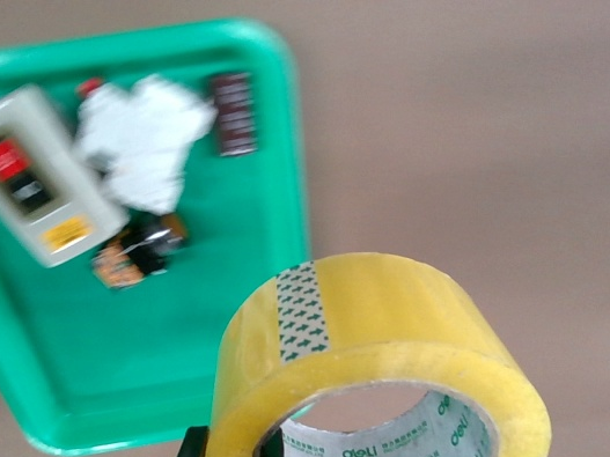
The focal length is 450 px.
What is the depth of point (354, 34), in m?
0.291
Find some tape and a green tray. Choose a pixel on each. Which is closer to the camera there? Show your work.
Tape: pixel (343, 323), depth ≈ 12.4 cm
Green tray: pixel (98, 369), depth ≈ 40.4 cm
Comparison: 12.4 < 40.4
Closer to the camera: tape
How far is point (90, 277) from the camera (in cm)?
35.7
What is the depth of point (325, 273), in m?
0.146
